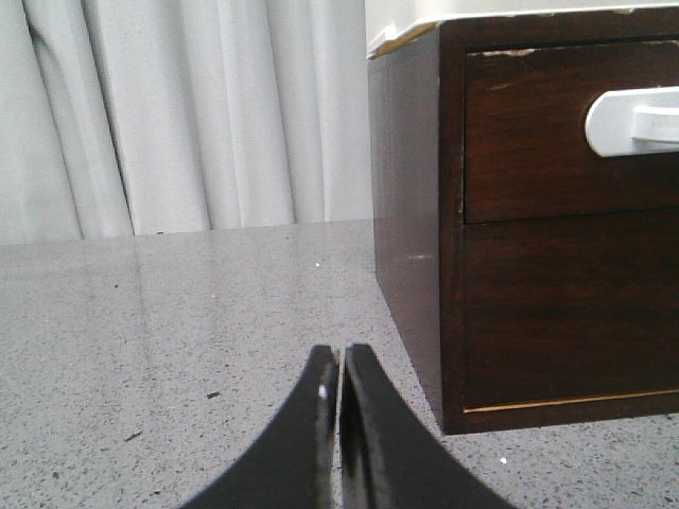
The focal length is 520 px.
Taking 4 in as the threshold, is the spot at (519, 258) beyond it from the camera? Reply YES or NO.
YES
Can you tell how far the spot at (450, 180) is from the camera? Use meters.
0.249 m
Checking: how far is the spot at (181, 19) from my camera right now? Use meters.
0.726 m
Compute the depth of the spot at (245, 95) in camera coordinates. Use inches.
28.9 in
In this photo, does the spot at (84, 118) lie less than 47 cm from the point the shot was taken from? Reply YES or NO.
NO
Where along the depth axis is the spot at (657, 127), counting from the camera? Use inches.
9.0 in
